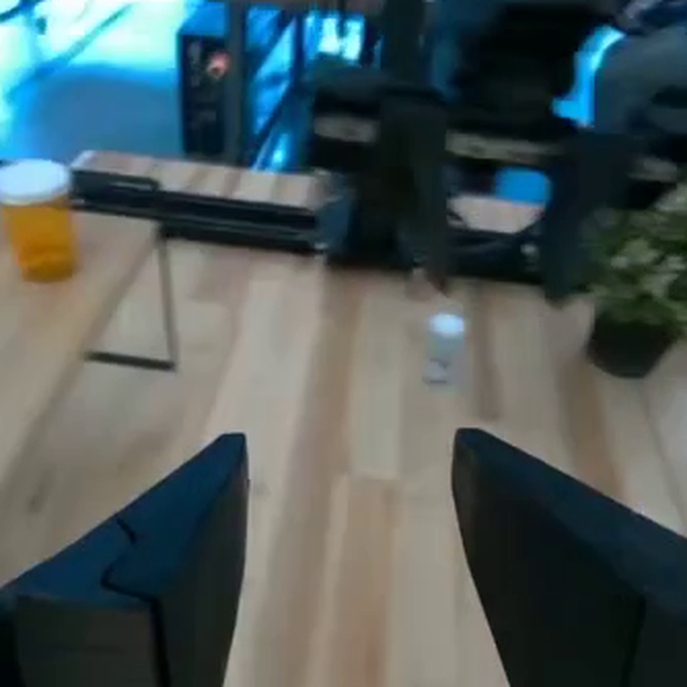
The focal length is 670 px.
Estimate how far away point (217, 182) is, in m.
0.846
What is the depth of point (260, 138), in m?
2.419
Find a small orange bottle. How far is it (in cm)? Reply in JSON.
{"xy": [31, 182], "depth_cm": 40.1}
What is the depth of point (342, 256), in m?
0.728
